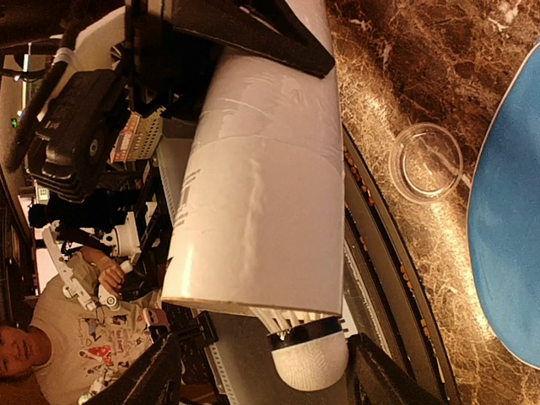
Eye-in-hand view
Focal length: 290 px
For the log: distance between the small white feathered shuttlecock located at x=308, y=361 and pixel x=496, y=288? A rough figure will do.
17 centimeters

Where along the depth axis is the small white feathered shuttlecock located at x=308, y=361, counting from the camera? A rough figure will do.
8 centimeters

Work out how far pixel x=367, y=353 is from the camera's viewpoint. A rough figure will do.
8 centimeters

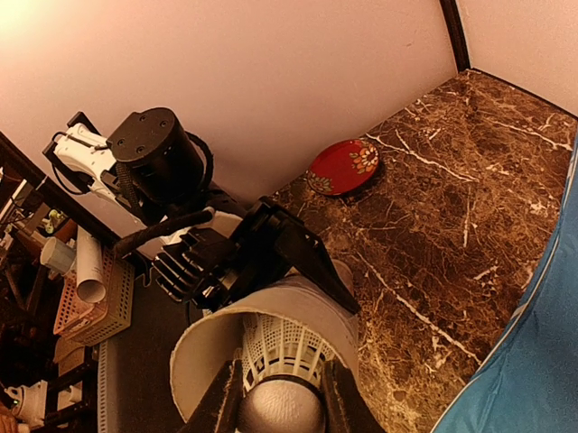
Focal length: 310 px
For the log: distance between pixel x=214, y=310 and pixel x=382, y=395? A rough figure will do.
26 centimeters

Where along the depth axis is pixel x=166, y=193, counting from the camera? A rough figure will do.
23 centimeters

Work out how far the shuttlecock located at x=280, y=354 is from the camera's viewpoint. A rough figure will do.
10 centimeters

